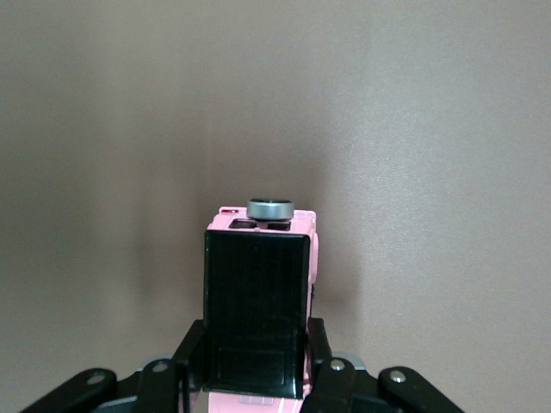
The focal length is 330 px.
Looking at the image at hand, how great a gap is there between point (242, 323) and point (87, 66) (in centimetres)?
16.0

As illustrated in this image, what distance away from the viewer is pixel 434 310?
173mm

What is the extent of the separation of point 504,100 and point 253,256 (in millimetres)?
142

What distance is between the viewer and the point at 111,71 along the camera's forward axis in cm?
17.9

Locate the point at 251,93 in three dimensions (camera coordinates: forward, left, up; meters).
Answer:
(0.172, 0.014, 0.060)

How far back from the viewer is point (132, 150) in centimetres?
18.2

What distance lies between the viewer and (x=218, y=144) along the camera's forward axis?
0.177 meters

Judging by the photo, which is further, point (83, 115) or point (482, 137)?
point (83, 115)

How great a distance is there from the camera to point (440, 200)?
167mm

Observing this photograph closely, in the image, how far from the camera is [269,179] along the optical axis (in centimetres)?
17.6

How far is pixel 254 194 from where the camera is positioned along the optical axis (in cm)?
17.8

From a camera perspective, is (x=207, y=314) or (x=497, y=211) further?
(x=497, y=211)

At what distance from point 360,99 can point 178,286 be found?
0.458 ft

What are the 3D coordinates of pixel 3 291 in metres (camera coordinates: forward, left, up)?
(0.199, 0.166, -0.049)

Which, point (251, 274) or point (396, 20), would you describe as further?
point (396, 20)

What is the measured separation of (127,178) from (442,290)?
0.585 ft

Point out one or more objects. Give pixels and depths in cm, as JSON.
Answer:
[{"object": "grey spare wheel", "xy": [270, 208], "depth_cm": 13.8}, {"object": "jeep", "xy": [258, 284], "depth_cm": 12.7}]

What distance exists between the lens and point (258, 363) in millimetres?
130
